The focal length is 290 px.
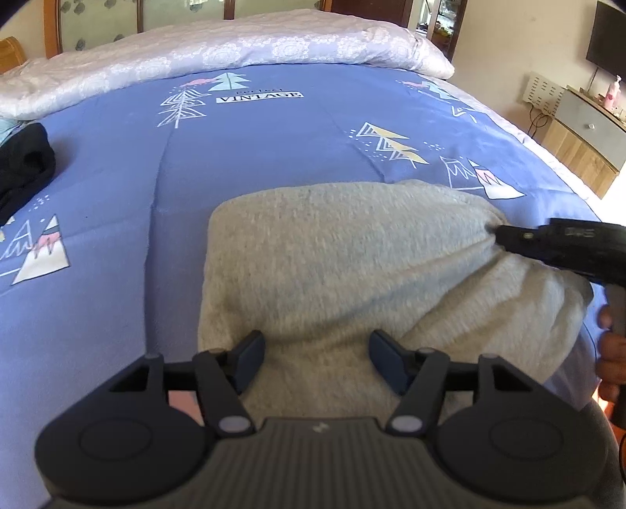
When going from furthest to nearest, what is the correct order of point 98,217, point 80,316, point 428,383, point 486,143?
point 486,143, point 98,217, point 80,316, point 428,383

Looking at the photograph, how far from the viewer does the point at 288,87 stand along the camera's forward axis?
0.510 meters

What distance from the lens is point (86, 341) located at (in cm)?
14.9

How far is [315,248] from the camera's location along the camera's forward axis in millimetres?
156

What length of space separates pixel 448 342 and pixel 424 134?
397 millimetres

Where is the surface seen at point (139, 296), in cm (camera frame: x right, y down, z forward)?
(-13.1, 2.1, 18.0)

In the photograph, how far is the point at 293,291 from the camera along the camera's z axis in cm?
14.4

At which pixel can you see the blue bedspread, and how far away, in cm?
(234,156), 31.2 cm

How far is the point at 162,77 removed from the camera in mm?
548

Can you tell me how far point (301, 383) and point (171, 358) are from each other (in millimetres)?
85

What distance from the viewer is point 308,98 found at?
18.59 inches

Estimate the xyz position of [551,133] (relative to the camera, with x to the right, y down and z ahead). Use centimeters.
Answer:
(96.5, -56.2, 82.4)

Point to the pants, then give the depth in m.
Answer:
(333, 266), 0.152 m

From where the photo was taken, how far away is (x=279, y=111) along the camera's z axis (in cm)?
41.6

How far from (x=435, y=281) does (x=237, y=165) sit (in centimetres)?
24.5

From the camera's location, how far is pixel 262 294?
14.2 cm

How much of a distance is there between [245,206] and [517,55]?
1.930 m

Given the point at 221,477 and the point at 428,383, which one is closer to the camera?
the point at 221,477

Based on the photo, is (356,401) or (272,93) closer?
(356,401)
